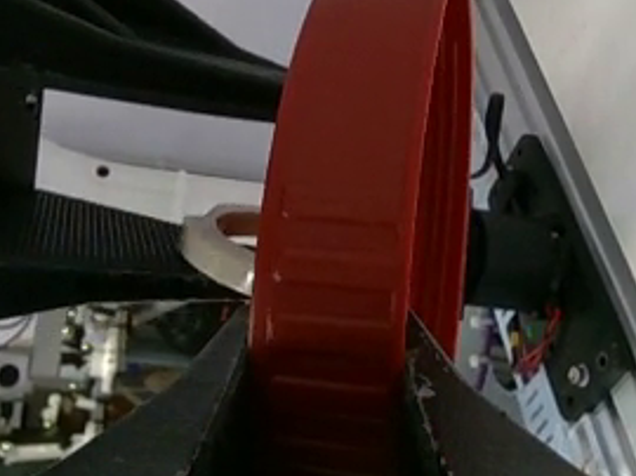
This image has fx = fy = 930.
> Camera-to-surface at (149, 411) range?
3.8in.
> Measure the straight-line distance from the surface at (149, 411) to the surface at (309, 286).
1.0in.
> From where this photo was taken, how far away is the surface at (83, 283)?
6.3in.
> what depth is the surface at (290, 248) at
4.5in.
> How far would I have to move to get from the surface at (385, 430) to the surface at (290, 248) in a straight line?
1.0in.
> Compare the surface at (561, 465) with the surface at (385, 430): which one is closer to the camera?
The surface at (561, 465).
